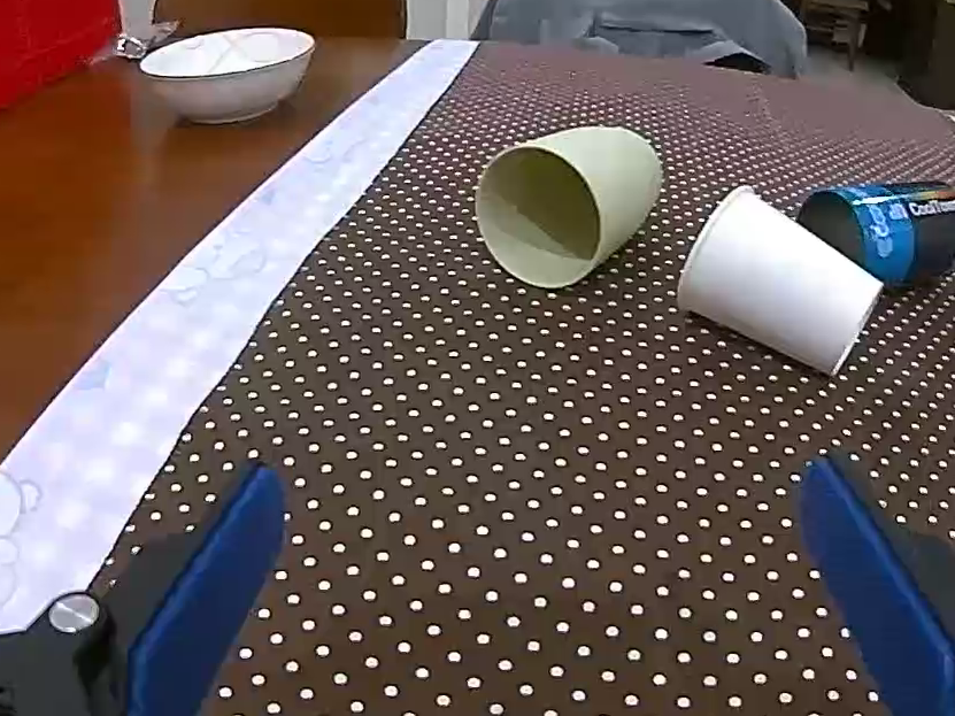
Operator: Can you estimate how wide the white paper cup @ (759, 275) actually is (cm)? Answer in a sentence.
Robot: For the white paper cup @ (759, 275), the width is 5.9 cm.
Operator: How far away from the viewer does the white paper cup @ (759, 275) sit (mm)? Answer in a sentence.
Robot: The z-distance from the camera to the white paper cup @ (759, 275) is 320 mm.
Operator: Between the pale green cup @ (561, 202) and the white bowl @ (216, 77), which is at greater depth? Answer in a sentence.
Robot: As for the pale green cup @ (561, 202) and the white bowl @ (216, 77), the farther away is the white bowl.
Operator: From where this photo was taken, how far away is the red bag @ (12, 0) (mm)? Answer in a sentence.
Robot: The red bag @ (12, 0) is at a depth of 589 mm.
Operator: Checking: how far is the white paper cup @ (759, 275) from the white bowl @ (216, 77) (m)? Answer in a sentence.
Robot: The distance separating the white paper cup @ (759, 275) and the white bowl @ (216, 77) is roughly 0.454 m.
